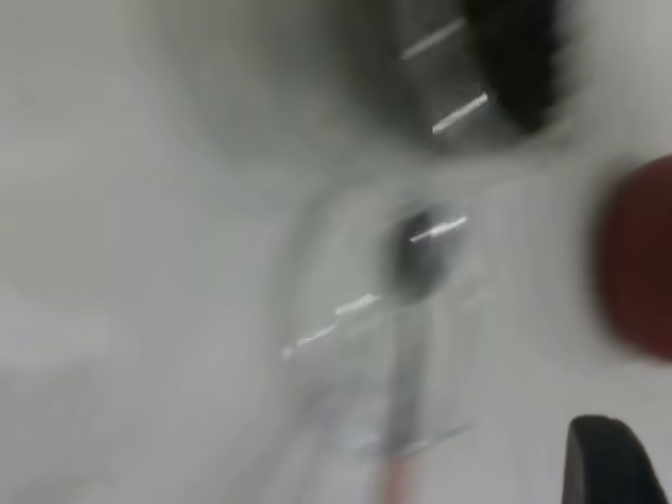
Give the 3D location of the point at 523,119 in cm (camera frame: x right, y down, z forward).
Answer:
(4.6, -3.2, 21.5)

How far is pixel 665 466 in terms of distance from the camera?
1.360 feet

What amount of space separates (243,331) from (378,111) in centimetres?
8.8

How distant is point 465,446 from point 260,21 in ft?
0.532

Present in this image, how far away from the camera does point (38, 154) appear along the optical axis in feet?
0.700

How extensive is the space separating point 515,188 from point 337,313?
0.107 meters

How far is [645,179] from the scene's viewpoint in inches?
14.52

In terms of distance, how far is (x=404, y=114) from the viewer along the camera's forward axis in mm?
299

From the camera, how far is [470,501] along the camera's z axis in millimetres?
316

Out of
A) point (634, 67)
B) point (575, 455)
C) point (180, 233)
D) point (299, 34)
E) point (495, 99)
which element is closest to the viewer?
point (575, 455)

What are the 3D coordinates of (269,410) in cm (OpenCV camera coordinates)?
(-1.9, 4.6, 25.6)

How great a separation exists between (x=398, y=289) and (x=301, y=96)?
0.071 m

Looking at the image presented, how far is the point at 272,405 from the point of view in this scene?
25.6 cm

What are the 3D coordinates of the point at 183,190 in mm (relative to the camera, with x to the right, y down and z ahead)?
(-40, -16, 240)

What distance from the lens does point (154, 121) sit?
9.23 inches

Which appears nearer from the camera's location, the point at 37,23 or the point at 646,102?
the point at 37,23

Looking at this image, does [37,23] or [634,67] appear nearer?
[37,23]

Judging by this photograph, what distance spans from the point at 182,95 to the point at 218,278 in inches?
1.95

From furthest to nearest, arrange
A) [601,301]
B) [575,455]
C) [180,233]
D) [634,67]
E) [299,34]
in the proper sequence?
[634,67] → [601,301] → [299,34] → [180,233] → [575,455]

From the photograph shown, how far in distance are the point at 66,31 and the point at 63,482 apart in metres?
0.107

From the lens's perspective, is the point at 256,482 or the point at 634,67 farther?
the point at 634,67

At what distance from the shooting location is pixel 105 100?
0.225m

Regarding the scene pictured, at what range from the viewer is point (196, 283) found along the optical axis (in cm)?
24.1
